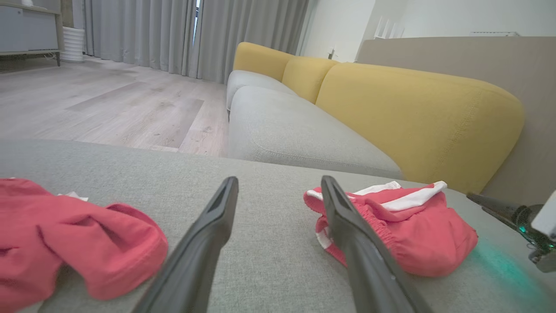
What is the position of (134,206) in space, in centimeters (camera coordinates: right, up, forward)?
(-15.2, -4.2, 22.2)

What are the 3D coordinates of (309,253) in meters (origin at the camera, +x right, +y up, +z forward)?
(0.032, -0.090, 0.219)

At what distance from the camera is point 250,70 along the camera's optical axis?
2.56 metres

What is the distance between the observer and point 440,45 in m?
1.05

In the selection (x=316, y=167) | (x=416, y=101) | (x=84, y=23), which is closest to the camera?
(x=316, y=167)

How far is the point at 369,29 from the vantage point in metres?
1.66

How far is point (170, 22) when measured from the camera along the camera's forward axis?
282.9cm

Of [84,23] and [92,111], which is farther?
[84,23]

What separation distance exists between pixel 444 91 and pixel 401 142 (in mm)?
213

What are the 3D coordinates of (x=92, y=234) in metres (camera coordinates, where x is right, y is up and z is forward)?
(-0.127, -0.047, 0.141)

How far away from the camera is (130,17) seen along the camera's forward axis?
2.72 metres

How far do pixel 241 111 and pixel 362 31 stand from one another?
140.9 centimetres

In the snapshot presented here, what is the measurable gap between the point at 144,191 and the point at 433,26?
191.3cm

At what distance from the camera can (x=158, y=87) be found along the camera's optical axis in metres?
2.17

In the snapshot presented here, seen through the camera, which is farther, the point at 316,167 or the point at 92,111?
the point at 92,111

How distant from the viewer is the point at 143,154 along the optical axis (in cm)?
33.6

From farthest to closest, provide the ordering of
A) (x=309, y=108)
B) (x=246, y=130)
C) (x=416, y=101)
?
(x=309, y=108) > (x=416, y=101) > (x=246, y=130)

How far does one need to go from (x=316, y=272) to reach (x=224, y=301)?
8.8 centimetres

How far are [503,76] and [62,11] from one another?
359.6 cm

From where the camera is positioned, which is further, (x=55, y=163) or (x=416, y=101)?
(x=416, y=101)

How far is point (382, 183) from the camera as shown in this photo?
18.51 inches

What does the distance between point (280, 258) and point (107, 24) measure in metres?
3.87

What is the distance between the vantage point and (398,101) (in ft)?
2.81
